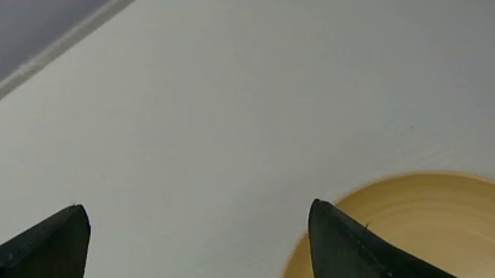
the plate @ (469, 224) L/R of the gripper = right
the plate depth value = 0.313 metres
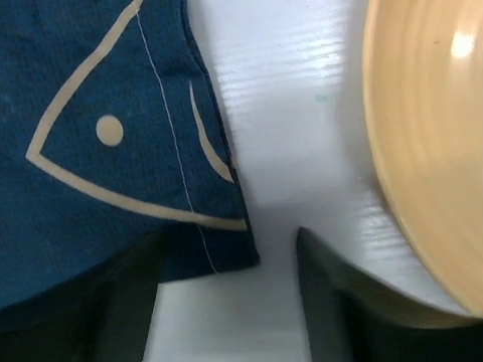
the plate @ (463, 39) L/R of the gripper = right
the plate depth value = 0.128 metres
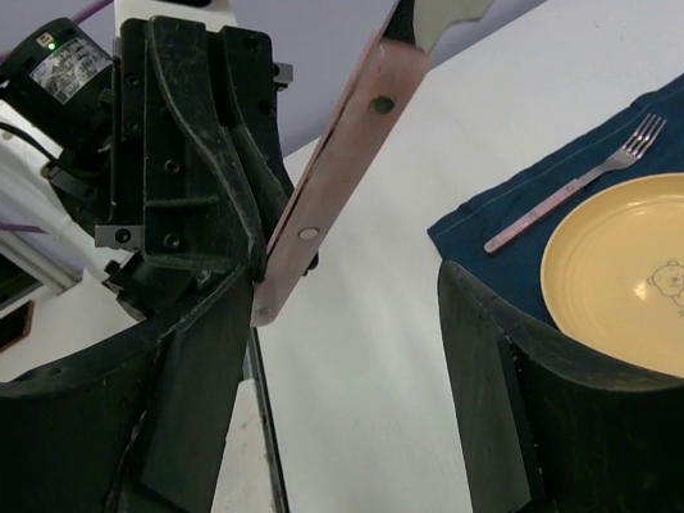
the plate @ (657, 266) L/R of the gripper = right
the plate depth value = 0.404 metres
